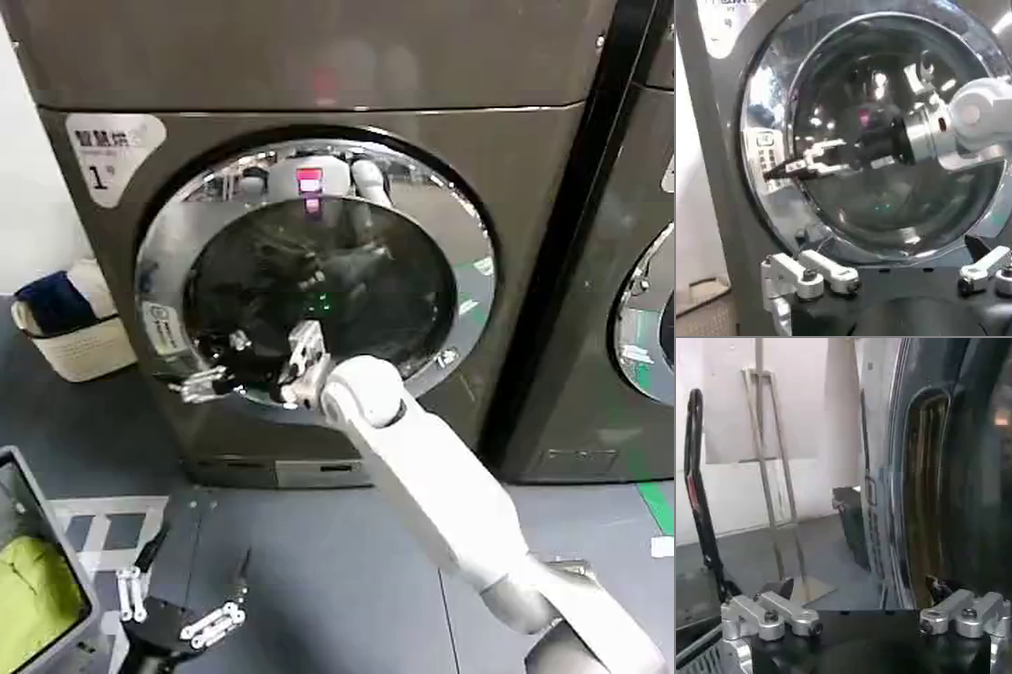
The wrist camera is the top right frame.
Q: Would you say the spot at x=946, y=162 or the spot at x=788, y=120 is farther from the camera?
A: spot at x=788, y=120
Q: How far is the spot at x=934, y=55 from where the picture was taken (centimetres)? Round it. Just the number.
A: 57
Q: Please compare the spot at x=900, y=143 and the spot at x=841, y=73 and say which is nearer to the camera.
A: spot at x=900, y=143
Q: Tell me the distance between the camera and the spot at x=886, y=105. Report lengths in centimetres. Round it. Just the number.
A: 57
